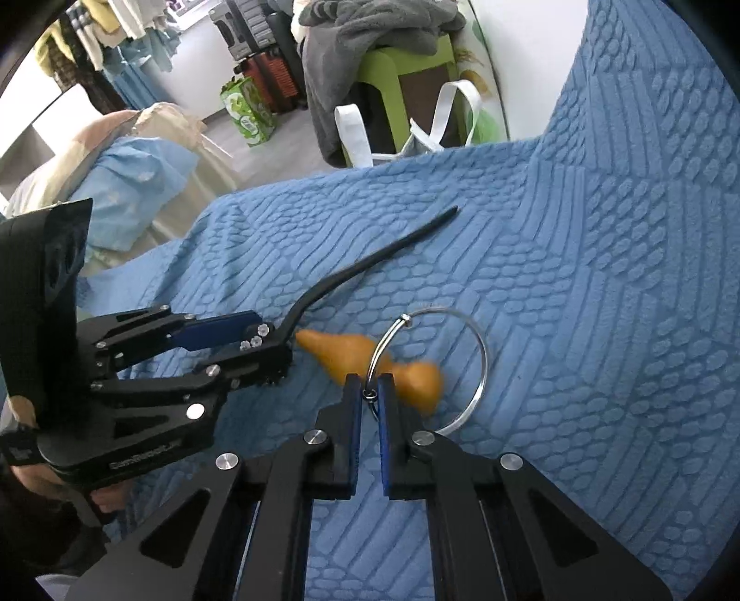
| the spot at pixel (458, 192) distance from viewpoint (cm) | 19.7 |
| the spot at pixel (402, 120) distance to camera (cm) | 47.2 |
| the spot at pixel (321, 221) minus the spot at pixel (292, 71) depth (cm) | -81.9 |
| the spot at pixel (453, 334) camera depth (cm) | 15.6 |
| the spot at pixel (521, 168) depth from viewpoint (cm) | 17.9 |
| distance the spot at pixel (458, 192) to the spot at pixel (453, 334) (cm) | 11.3 |
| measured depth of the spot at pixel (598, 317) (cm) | 12.4 |
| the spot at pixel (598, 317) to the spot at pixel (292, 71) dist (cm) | 159.9 |
